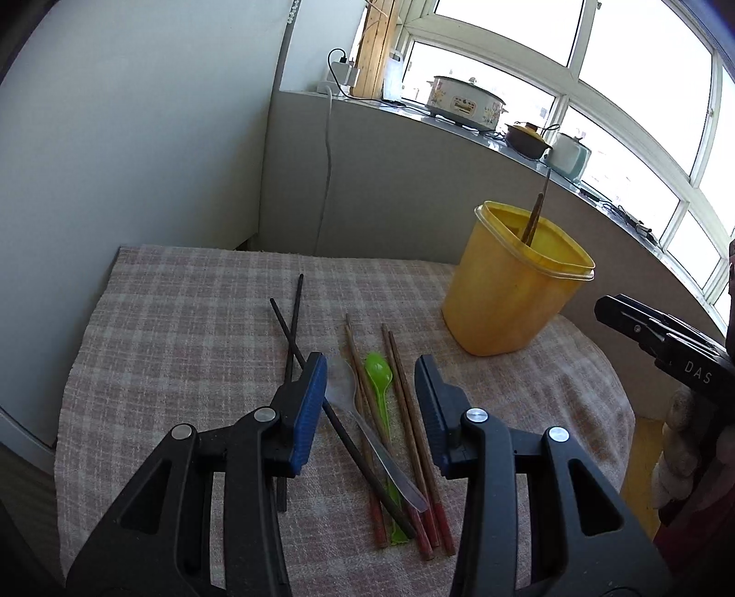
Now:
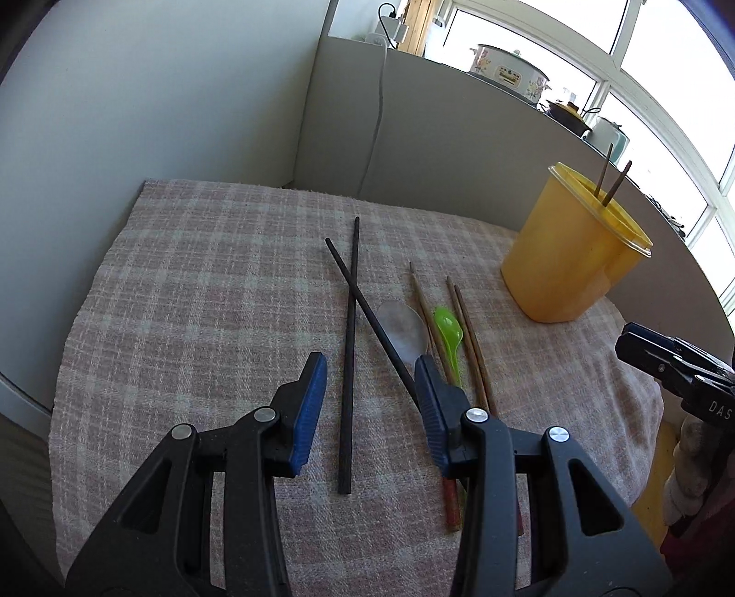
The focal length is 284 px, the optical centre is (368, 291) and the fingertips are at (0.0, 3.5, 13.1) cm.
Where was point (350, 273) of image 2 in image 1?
[290, 329]
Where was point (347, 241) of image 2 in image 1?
[290, 299]
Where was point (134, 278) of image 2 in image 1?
[116, 337]
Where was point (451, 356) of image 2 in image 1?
[380, 398]
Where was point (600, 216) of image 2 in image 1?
[520, 253]
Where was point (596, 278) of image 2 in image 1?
[525, 312]
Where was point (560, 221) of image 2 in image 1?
[487, 261]
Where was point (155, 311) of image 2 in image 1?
[134, 366]
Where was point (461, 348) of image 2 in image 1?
[391, 389]
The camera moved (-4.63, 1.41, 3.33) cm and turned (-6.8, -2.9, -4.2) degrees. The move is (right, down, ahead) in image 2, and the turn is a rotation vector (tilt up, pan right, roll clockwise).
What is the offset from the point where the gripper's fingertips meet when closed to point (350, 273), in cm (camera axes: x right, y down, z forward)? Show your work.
Match in image 1: (290, 329)
Lens distortion: small
Without the rotation = (290, 329) rotated by (6.8, 2.9, 4.2) degrees = (304, 290)
Shift in x = 304 - 350 = -46 px
Pixels from centre = 304 - 368 = -64 px
Depth = (focal length * move right - pixels from centre * move ahead) / shift = (284 * (-4.63) - (-64) * 3.33) / (-46) = (-1314.92 - (-213.12)) / (-46) = -1101.8 / (-46) = 24.0 cm
Right of the camera = (x - centre x) * depth / focal length = (350 - 368) * 24.0 / 284 = -1.5 cm
Down from the camera = (y - centre y) * depth / focal length = (273 - 291) * 24.0 / 284 = -1.5 cm
Offset = (right, down, depth) - fingertips = (-1.5, -1.5, 24.0) - (0.0, 3.5, 13.1) = (-1.5, -5.0, 10.9) cm
Is that point where the fingertips would close? no
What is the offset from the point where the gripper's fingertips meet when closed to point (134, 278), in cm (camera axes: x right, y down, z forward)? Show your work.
Match in image 1: (116, 337)
Lens distortion: too large to triangulate
Depth ≈ 16.6 cm
Right of the camera ≈ -18.4 cm
Down from the camera ≈ -1.0 cm
Offset = (right, down, depth) - fingertips = (-18.4, -1.0, 16.6) - (0.0, 3.5, 13.1) = (-18.4, -4.5, 3.5) cm
Is that point where the fingertips would close? no
